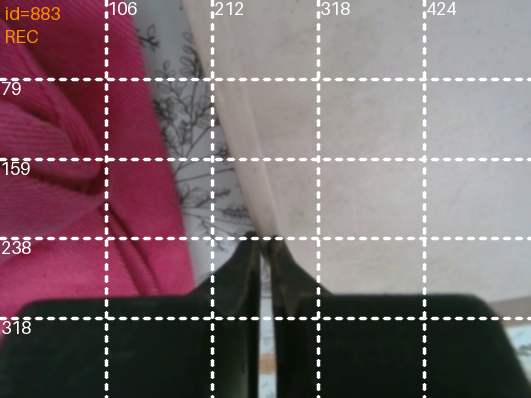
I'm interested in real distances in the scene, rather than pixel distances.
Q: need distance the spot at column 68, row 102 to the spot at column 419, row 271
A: 172 mm
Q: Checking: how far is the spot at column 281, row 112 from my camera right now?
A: 119 mm
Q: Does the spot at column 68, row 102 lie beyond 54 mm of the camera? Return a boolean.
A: true
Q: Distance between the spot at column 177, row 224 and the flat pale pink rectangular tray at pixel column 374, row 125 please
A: 90 mm
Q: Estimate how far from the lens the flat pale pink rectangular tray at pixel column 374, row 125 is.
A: 123 mm
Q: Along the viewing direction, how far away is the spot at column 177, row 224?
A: 140 mm
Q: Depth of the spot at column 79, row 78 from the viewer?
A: 91 mm
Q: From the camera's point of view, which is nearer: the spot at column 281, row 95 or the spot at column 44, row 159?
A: the spot at column 44, row 159
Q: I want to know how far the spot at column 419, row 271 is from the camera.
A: 171 mm
